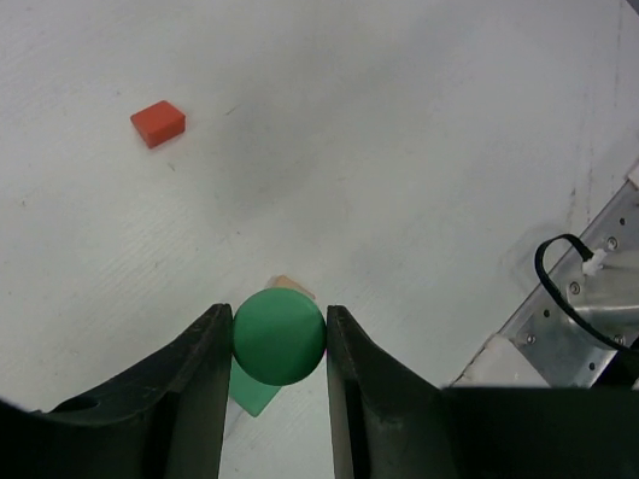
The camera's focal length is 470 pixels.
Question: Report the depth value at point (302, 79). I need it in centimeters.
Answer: 39.0

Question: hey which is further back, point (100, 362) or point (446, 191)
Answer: point (446, 191)

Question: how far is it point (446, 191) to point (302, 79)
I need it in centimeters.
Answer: 15.4

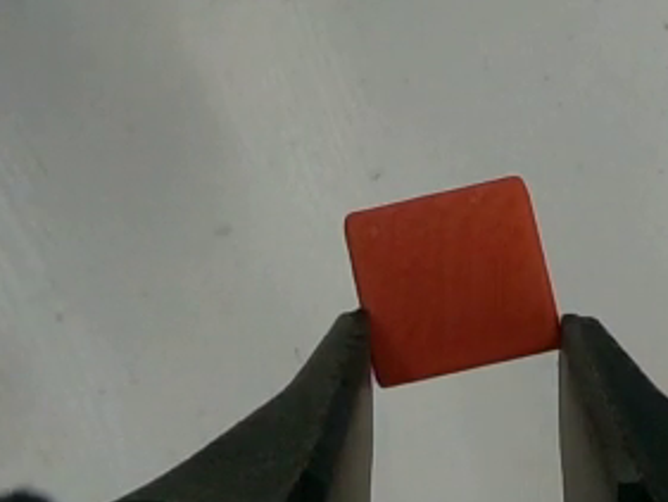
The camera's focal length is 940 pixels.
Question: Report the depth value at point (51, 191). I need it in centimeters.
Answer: 35.9

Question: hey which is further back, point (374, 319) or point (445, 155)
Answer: point (445, 155)

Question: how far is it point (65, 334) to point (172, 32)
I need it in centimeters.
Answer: 12.0

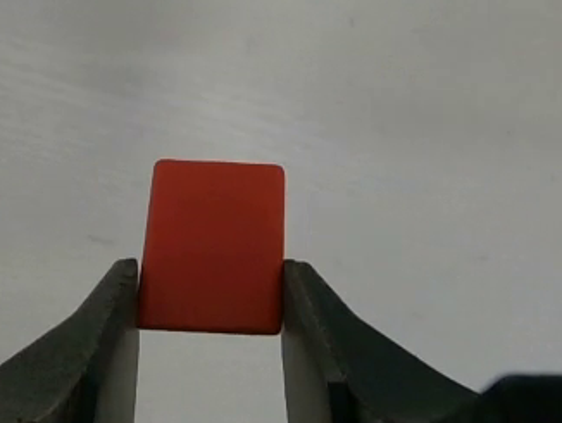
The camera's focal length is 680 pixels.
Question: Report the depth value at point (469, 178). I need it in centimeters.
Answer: 24.7

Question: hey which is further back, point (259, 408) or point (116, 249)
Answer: point (259, 408)

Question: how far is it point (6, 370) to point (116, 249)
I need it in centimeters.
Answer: 15.1

